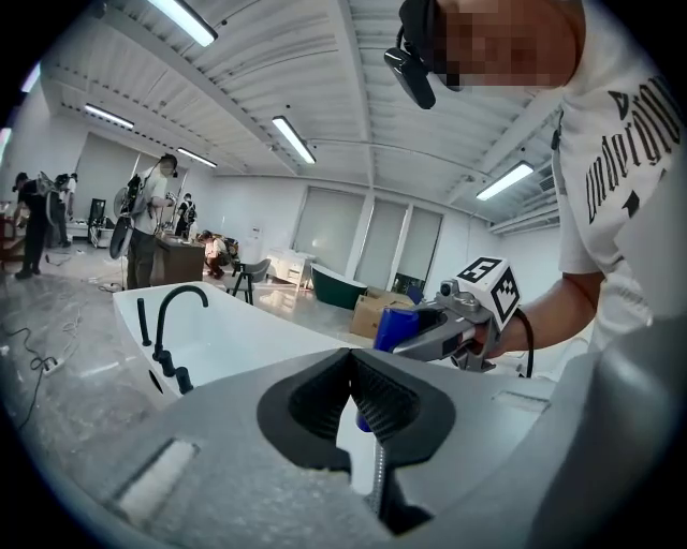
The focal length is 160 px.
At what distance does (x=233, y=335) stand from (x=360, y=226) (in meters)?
3.506

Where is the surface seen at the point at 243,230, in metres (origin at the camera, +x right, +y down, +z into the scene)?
(-3.039, -1.238, 4.271)

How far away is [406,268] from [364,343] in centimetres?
228.7

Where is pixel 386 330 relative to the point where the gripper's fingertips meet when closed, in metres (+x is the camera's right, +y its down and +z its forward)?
(0.039, 0.014, 0.066)

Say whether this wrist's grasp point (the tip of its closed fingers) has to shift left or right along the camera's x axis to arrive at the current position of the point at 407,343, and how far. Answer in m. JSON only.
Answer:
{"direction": "right", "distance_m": 0.059}

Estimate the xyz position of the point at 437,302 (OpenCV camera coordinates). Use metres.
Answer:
(0.140, 0.048, 0.227)

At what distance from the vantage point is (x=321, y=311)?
9.486ft

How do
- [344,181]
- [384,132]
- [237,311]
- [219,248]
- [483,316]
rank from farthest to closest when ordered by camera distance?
[344,181], [219,248], [384,132], [237,311], [483,316]

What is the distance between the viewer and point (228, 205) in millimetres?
4323

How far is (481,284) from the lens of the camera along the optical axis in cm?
15.9

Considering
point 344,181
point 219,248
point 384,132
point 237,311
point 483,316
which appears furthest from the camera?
point 344,181

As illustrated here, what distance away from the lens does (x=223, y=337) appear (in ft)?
2.870

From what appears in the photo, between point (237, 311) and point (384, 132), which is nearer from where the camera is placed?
point (237, 311)

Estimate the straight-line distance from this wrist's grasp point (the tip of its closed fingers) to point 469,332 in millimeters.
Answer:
145

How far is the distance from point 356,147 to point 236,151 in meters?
3.169

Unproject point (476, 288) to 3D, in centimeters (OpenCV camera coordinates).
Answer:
(15.8, 2.1, 16.5)

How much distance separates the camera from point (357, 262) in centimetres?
394.7

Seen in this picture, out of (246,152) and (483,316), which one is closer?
(483,316)

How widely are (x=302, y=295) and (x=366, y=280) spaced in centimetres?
159.9

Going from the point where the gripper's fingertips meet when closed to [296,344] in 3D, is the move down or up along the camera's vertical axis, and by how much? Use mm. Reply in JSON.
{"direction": "down", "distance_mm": 413}

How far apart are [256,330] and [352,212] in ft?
11.700

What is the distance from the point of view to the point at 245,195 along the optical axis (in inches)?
165.46

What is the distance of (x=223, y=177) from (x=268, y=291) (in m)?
4.611

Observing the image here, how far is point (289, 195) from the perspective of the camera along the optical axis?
13.071 feet

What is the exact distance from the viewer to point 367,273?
3.987 m

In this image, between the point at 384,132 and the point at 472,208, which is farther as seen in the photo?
the point at 472,208

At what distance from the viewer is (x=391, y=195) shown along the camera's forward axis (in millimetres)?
3637
